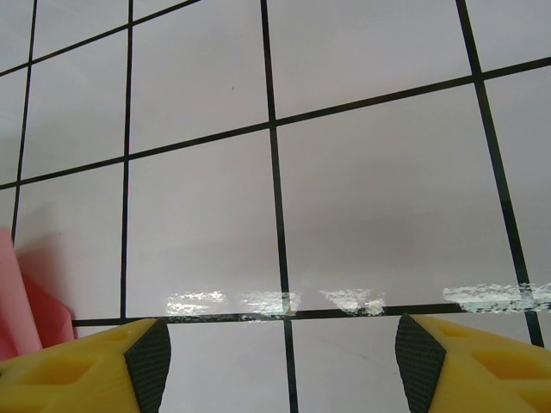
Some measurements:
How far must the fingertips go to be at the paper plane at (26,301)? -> ~20.2 cm
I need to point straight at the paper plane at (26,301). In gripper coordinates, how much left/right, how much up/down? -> left 16.1 cm, down 7.5 cm
